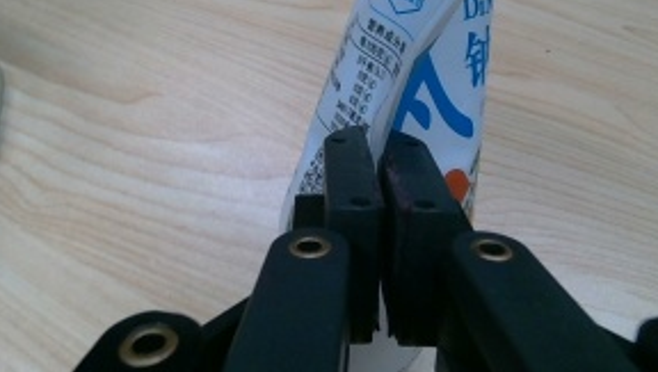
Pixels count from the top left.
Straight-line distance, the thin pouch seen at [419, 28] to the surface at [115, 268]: 6.3 in.
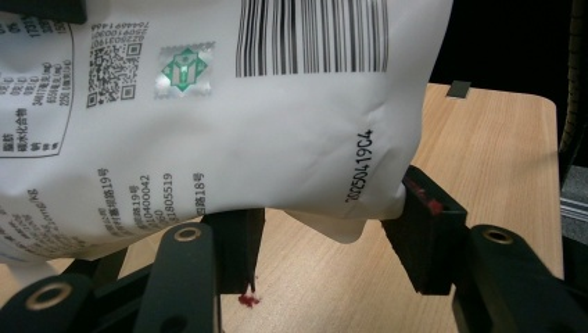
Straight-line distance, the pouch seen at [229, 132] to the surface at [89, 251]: 2.1 in.
